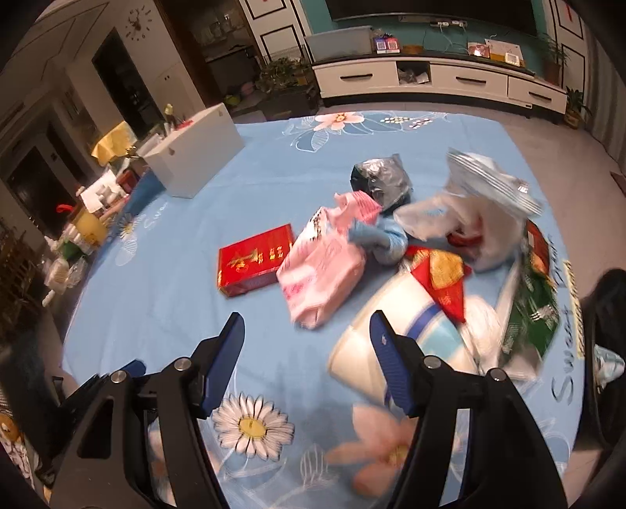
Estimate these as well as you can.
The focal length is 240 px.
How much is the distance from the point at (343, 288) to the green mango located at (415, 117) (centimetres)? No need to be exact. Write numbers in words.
Not in view.

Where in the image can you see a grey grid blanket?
No grey grid blanket in view.

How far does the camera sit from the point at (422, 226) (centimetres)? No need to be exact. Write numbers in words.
Nineteen centimetres.

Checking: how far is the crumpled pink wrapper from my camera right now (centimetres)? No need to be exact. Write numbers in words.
Nineteen centimetres.

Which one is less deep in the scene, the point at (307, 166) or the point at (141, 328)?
The point at (141, 328).

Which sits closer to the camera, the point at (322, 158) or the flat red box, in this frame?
The flat red box.

